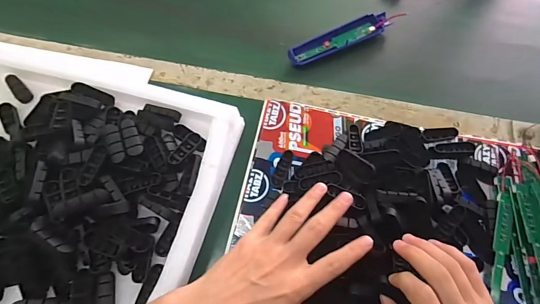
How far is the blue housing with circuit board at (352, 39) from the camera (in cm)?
49.3
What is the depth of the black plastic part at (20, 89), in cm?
41.4
